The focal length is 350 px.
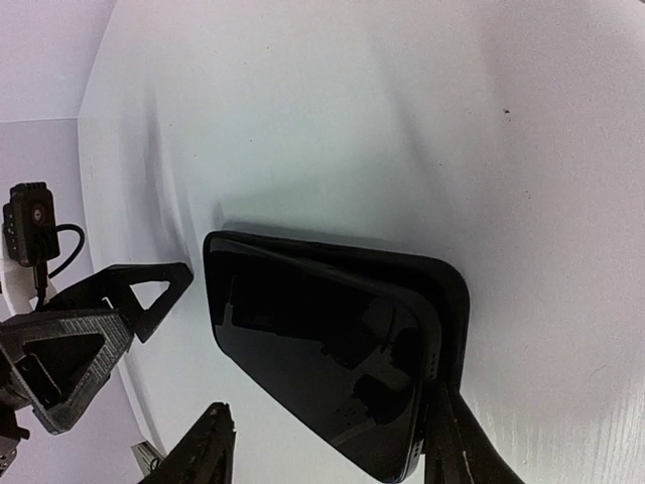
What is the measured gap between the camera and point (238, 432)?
240 mm

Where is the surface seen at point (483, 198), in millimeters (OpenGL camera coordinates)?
(50, 13, -95)

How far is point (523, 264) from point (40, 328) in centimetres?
20.3

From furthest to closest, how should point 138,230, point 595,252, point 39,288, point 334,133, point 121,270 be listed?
point 138,230 → point 121,270 → point 39,288 → point 334,133 → point 595,252

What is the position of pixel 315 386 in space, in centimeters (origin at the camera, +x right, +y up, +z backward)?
(0.0, -5.7, -13.0)

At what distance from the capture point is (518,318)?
0.092 meters

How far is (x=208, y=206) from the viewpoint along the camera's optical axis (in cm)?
21.1

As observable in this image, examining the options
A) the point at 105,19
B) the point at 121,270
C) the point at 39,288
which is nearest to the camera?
the point at 39,288

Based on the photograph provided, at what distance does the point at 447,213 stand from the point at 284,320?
0.077 meters

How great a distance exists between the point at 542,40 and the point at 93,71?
664mm

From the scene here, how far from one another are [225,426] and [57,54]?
0.669m

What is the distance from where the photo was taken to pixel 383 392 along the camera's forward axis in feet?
0.336

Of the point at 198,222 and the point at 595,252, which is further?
the point at 198,222

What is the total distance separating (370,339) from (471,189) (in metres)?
0.056

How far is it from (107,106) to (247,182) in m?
0.366

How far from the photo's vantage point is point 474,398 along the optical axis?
0.105 meters

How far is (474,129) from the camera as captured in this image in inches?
3.69

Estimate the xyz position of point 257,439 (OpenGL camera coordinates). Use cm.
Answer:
(-4.1, -14.1, -21.9)

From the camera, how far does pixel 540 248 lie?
0.085 m

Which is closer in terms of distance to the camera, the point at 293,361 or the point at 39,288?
the point at 293,361

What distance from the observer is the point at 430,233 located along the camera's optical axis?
110 mm

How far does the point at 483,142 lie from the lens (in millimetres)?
92

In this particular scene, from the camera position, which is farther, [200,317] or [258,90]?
[200,317]
